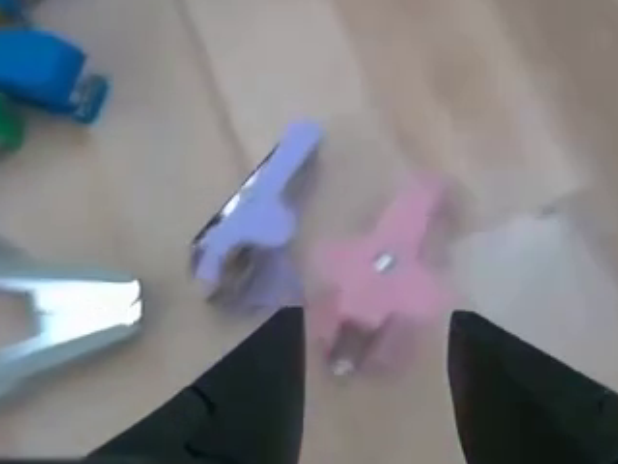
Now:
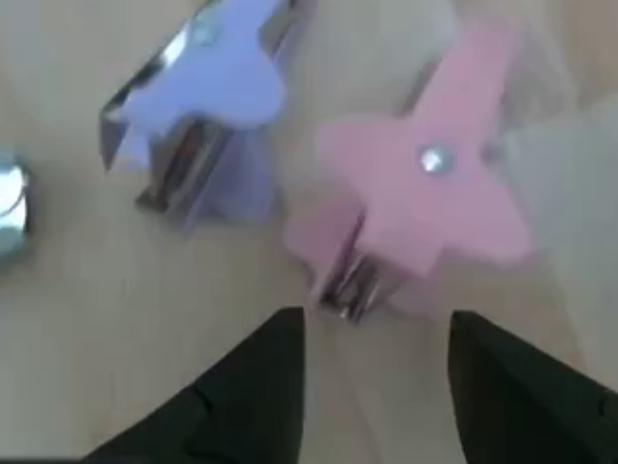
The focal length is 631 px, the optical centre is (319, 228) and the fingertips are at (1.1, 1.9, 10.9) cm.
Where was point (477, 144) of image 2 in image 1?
[414, 249]
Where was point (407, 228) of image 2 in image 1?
[368, 301]
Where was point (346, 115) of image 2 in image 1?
[333, 237]
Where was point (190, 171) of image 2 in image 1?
[241, 279]
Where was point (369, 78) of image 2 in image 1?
[357, 215]
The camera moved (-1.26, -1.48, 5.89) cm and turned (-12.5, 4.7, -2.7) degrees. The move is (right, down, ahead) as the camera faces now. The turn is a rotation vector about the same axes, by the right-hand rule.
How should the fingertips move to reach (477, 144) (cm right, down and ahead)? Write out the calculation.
In image 1: (414, 249)
Lens distortion: small
Corrected for the turn = (414, 249) rotated by (12.5, -4.7, 2.7) degrees = (365, 114)
Shift in x = 365 - 477 = -112 px
Pixels from centre = 365 - 319 = 46 px
Depth = (focal length * move right - pixels from centre * move ahead) / shift = (631 * (-1.26) - 46 * 5.89) / (-112) = (-795.06 - 270.94) / (-112) = -1066 / (-112) = 9.5 cm
Right of the camera = (x - centre x) * depth / focal length = (477 - 319) * 9.5 / 631 = 2.4 cm
Down from the camera = (y - centre y) * depth / focal length = (144 - 228) * 9.5 / 631 = -1.3 cm
Offset = (right, down, depth) - fingertips = (2.4, -1.3, 9.5) - (1.1, 1.9, 10.9) = (1.3, -3.2, -1.4) cm
Between the fingers? no
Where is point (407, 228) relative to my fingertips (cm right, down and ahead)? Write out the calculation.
In image 1: (368, 301)
Lens distortion: small
Corrected for the turn = (368, 301) rotated by (12.5, -4.7, 2.7) degrees = (316, 164)
Shift in x = 316 - 407 = -91 px
Pixels from centre = 316 - 319 = -3 px
Depth = (focal length * move right - pixels from centre * move ahead) / shift = (631 * (-1.26) - (-3) * 5.89) / (-91) = (-795.06 - (-17.67)) / (-91) = -777.39 / (-91) = 8.5 cm
Right of the camera = (x - centre x) * depth / focal length = (407 - 319) * 8.5 / 631 = 1.2 cm
Down from the camera = (y - centre y) * depth / focal length = (228 - 228) * 8.5 / 631 = 0.0 cm
Offset = (right, down, depth) - fingertips = (1.2, 0.0, 8.5) - (1.1, 1.9, 10.9) = (0.1, -1.9, -2.4) cm
Between the fingers? no
